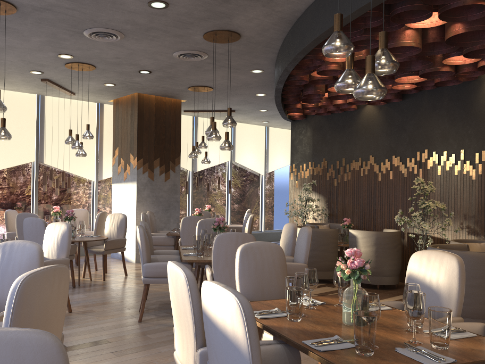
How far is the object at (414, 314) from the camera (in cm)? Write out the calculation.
Opposite edges: (415, 290), (415, 345)
Physical span ≈ 26.2 cm
Span in the image = 345 - 290 = 55 px
Focal length ≈ 470 px
Depth = focal length * physical span / span in the image = 470 * 26.2 / 55 = 223.9 cm
